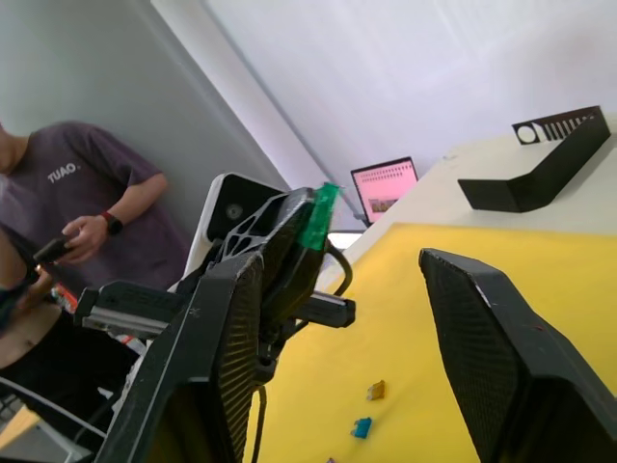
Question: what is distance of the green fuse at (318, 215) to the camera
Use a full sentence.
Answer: The camera is separated from the green fuse at (318, 215) by 11.7 centimetres.

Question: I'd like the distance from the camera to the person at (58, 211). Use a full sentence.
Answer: Seen from the camera, the person at (58, 211) lies at a depth of 107.1 centimetres.

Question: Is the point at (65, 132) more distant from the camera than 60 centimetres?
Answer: Yep.

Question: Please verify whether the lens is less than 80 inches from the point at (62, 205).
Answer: Yep.

